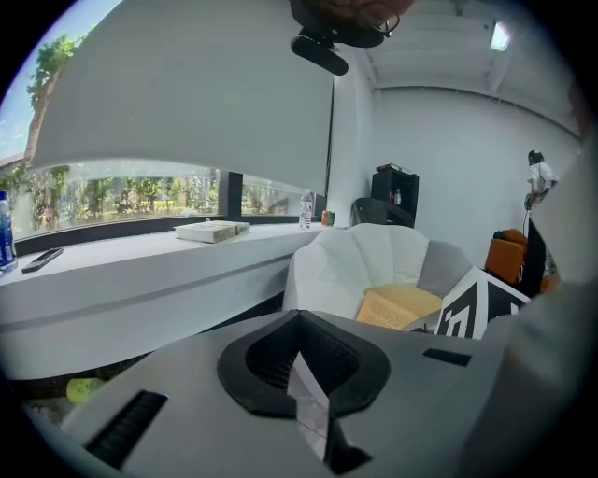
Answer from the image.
nearer the camera? point (191,261) or point (359,206)
Point (191,261).
Camera distance of point (357,216)? Use millimeters. A rough figure will do.
1193mm.
What's the z-distance of point (216,130) from the camera? Use millimeters. A rough figure will do.
452mm.
Find the difference in distance from the camera, point (302,154) versus point (236,170). Use millimeters. A rough figure will do.
344mm.
Compute the depth of point (285,164) in camera coordinates. Use millimeters. A rough figure will do.
821mm.
